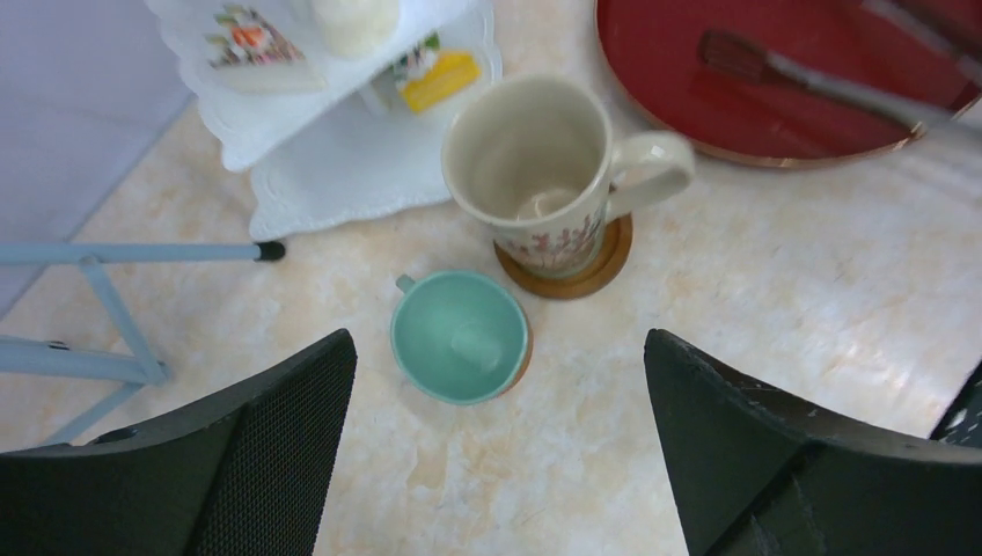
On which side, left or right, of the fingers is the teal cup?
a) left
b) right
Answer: a
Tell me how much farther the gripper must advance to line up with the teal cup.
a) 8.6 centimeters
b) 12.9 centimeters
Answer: b
